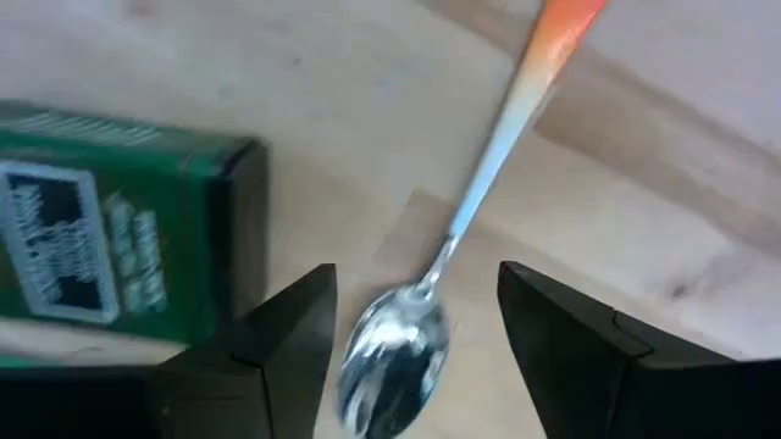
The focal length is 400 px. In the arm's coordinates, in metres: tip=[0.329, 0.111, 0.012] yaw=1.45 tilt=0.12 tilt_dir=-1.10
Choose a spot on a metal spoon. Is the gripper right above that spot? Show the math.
Metal spoon: at (470, 207)
Going straight down, the gripper lands at: (428, 248)
Gap right in the picture ≈ 0.012 m
Gap up in the picture ≈ 0.015 m
Picture right, in the arm's axes = (cos(yaw), sin(yaw)) = (cos(1.45), sin(1.45)) = (0.121, 0.993)
Picture up, in the arm's axes = (-sin(yaw), cos(yaw)) = (-0.993, 0.121)
Move = gap right · picture right + gap up · picture up = 0.012 · (0.121, 0.993) + 0.015 · (-0.993, 0.121) = (-0.013, 0.014) m
Goal = tip + move = (0.329, 0.111) + (-0.013, 0.014) = (0.316, 0.125) m
Length of the move = √((-0.013)² + 0.014²) = 0.019 m
Lined up (within 0.02 m)? 0.019 < 0.02, so yes
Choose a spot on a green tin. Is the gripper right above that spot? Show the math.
Green tin: at (111, 249)
Going straight down, the gripper lands at: (428, 248)
Gap right in the picture ≈ -0.078 m
Gap up in the picture ≈ 0.014 m
Picture right, in the arm's axes = (cos(yaw), sin(yaw)) = (cos(1.45), sin(1.45)) = (0.121, 0.993)
Picture up, in the arm's axes = (-sin(yaw), cos(yaw)) = (-0.993, 0.121)
Move = gap right · picture right + gap up · picture up = -0.078 · (0.121, 0.993) + 0.014 · (-0.993, 0.121) = (-0.023, -0.076) m
Goal = tip + move = (0.329, 0.111) + (-0.023, -0.076) = (0.306, 0.035) m
Length of the move = √((-0.023)² + (-0.076)²) = 0.079 m
Lined up (within 0.02 m)? 0.079 ≥ 0.02, so no
